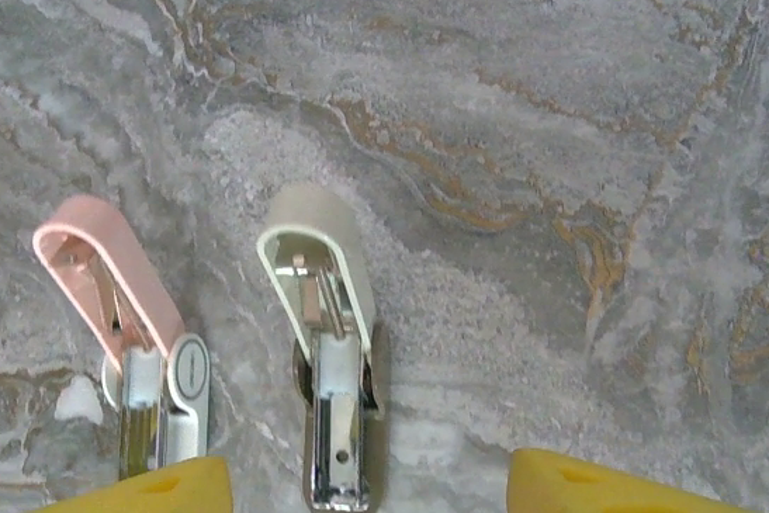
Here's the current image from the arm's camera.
In the photo, the pale pink mini stapler at <156, 366> is found to the left of the gripper.
Relative to the camera, the pale pink mini stapler at <156, 366> sits at a depth of 18.4 cm.
